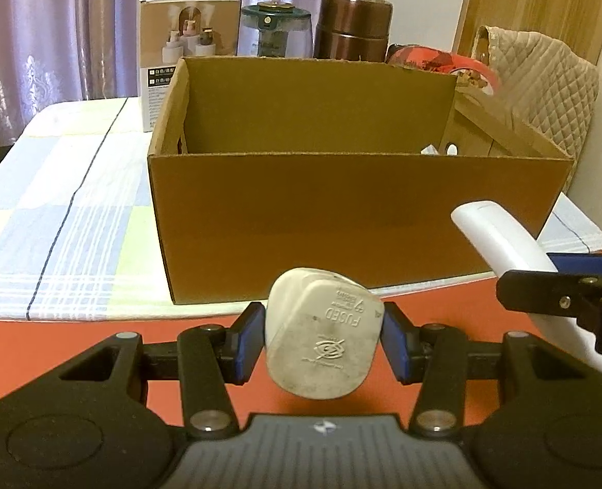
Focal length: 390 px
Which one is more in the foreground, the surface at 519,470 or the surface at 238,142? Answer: surface at 519,470
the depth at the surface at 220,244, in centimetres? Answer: 24.8
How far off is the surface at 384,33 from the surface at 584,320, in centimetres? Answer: 51.2
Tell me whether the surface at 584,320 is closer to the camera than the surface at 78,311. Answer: yes
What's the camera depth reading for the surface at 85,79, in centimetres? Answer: 116.7
